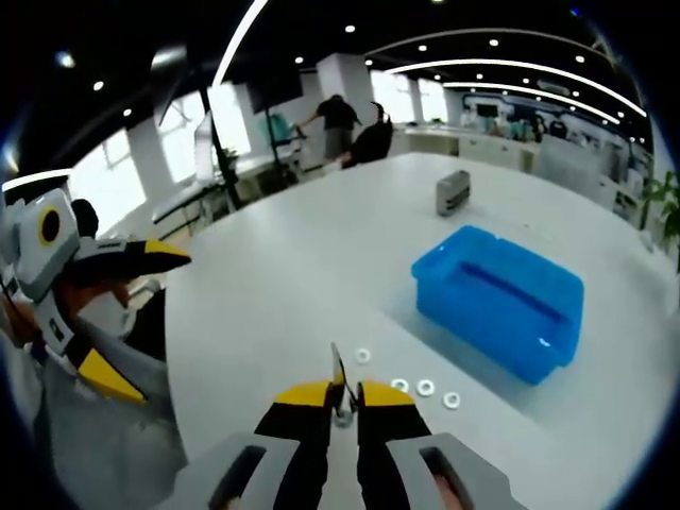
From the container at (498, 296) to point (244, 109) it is 440.0 cm.
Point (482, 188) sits 49.2 cm from the camera.
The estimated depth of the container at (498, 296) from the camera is 21.3 cm.
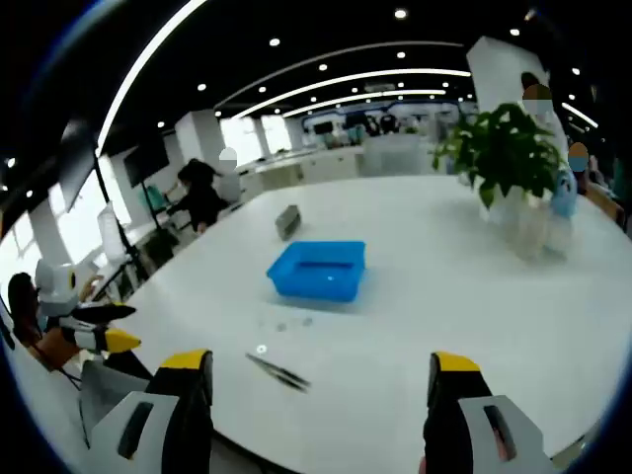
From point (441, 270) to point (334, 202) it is 51.4 cm.
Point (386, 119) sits 420.2 cm from the camera.
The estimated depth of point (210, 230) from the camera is 85.3 cm.
